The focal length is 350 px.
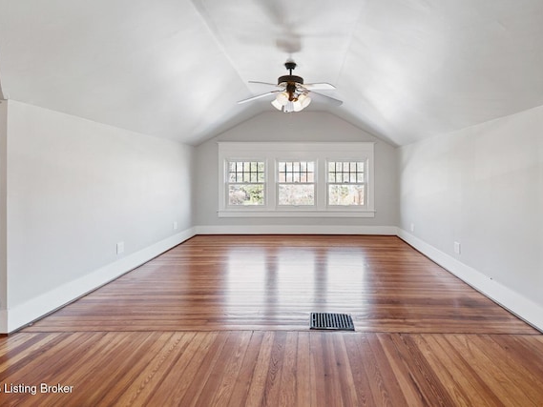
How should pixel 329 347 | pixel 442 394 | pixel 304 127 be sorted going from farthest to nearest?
1. pixel 304 127
2. pixel 329 347
3. pixel 442 394

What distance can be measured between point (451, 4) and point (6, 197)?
3.54 metres

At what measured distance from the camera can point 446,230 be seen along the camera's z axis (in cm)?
482

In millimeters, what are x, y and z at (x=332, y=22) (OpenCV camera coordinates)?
(586, -1742, 3352)

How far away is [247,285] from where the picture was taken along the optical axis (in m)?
4.07

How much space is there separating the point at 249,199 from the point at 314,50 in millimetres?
4347

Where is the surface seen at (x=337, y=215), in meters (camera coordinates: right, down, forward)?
(1.46, 0.28, 7.76)

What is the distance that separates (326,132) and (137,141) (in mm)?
4214

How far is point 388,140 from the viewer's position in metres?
7.26

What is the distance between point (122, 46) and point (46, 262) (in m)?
2.02

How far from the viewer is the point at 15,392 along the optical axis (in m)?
2.00

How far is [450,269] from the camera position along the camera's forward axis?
15.0 feet

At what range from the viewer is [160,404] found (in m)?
1.89

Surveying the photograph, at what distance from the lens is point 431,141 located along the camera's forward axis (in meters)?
5.38

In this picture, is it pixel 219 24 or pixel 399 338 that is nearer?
pixel 399 338

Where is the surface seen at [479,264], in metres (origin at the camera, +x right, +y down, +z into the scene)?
(2.29, 0.67, 3.85)

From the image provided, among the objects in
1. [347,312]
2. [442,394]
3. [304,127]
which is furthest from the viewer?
[304,127]

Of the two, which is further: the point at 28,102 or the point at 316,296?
the point at 316,296

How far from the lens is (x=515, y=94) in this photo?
2848 mm

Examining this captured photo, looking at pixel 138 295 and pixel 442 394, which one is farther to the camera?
pixel 138 295

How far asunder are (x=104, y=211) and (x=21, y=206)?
48.8 inches

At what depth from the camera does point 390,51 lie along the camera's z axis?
3439mm

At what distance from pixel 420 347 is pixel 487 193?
79.3 inches
